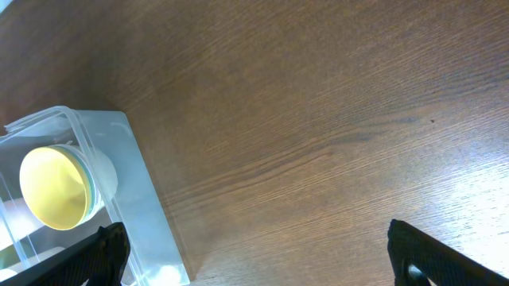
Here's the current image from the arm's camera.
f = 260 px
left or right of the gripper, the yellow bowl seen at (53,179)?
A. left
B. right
A. left
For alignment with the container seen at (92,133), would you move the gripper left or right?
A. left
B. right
A. left
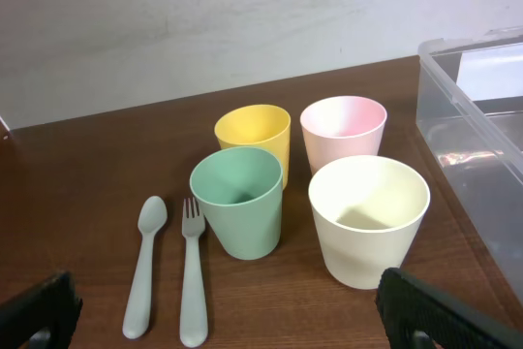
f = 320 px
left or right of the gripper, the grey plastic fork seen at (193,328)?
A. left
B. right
A. left
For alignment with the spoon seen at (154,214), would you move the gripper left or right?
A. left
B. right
A. left
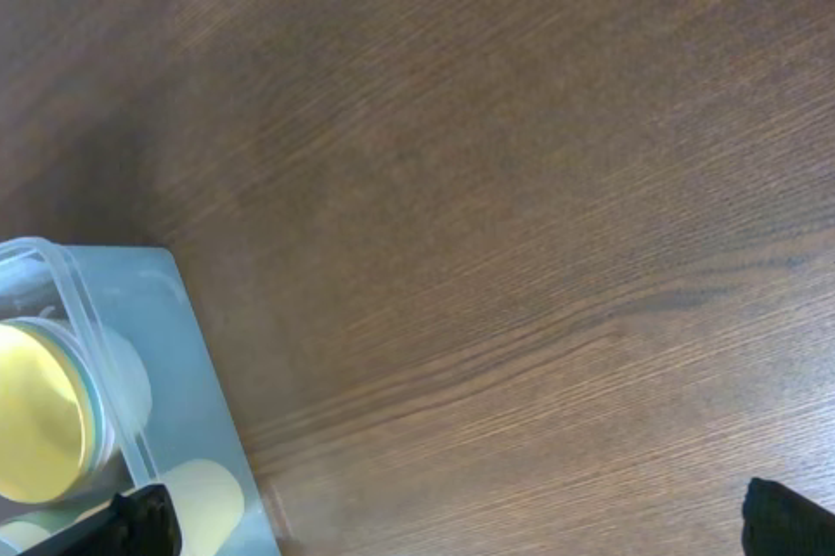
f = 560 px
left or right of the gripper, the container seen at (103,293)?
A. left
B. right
A. left
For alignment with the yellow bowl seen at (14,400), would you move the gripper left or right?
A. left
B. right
A. left
